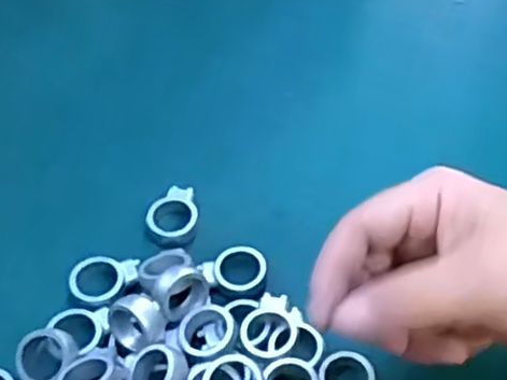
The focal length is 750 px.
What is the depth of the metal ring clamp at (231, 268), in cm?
37.1
